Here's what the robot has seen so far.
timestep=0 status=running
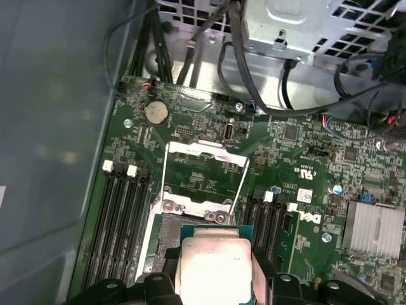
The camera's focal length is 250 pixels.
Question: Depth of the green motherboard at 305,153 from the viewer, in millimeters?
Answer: 229 millimetres.

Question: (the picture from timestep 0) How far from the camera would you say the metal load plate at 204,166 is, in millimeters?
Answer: 225 millimetres.

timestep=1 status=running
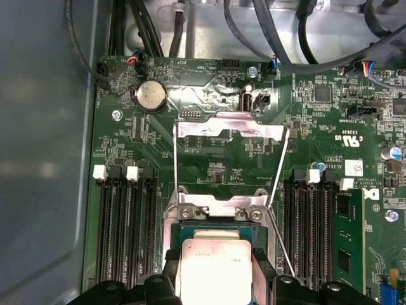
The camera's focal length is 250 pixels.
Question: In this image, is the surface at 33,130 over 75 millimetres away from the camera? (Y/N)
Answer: Y.

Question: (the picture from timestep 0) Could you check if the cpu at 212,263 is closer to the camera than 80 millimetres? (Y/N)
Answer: N.

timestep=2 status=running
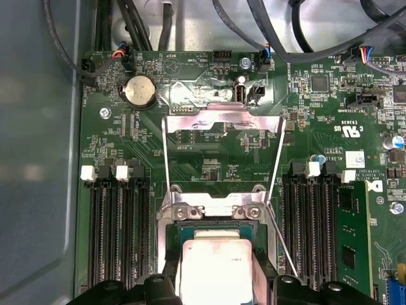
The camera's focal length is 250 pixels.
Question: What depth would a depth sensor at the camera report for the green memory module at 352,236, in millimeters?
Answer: 144 millimetres.

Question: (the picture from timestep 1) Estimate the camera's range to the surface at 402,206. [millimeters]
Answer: 176 millimetres.

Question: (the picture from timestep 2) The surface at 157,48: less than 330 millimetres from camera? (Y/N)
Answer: Y.

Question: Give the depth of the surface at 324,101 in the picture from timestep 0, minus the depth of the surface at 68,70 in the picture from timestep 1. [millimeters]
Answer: 103 millimetres.

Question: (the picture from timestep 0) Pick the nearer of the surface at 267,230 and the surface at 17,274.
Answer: The surface at 17,274.

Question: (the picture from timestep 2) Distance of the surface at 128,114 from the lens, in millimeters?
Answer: 169 millimetres.

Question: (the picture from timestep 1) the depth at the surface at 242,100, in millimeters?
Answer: 167 millimetres.

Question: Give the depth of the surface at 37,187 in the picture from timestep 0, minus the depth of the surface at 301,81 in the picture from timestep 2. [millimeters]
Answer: -31 millimetres.

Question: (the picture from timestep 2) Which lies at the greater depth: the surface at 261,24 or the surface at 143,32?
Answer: The surface at 143,32.

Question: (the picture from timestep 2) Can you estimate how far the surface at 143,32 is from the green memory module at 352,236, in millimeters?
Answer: 193 millimetres.

